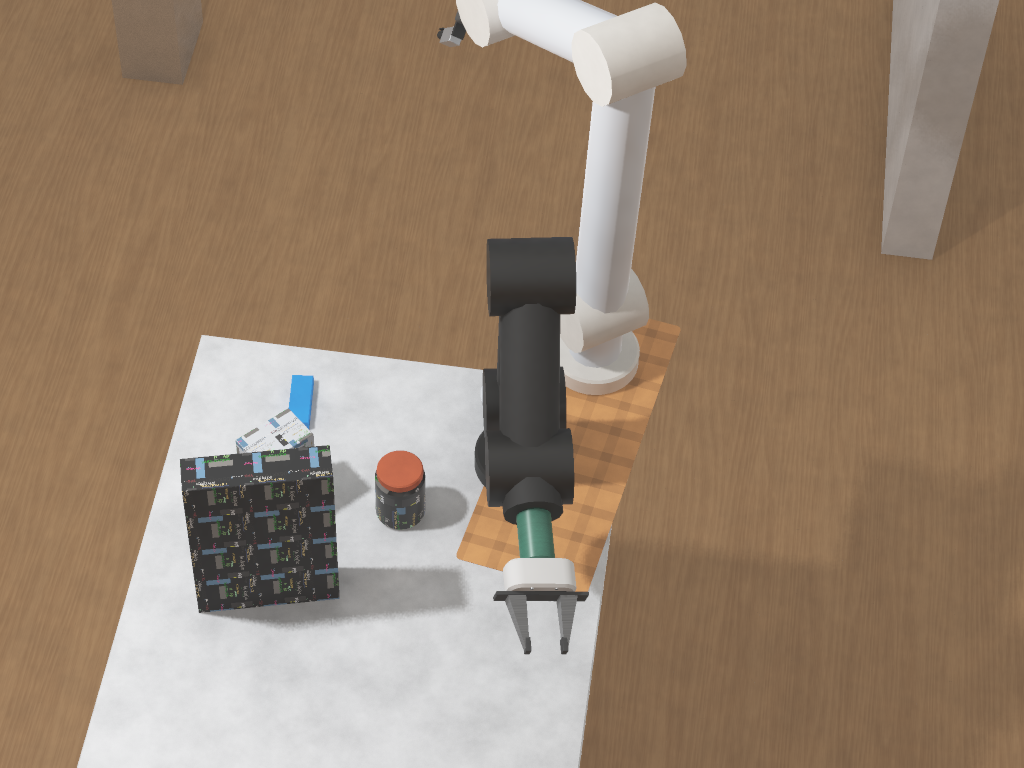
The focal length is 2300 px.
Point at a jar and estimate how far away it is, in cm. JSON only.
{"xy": [400, 490], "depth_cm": 331.2}
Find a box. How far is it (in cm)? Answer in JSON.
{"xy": [261, 527], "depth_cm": 314.7}
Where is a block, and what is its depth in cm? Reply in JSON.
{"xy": [302, 397], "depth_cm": 351.6}
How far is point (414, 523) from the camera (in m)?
3.38
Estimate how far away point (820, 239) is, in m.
5.00
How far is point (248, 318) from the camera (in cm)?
481.1
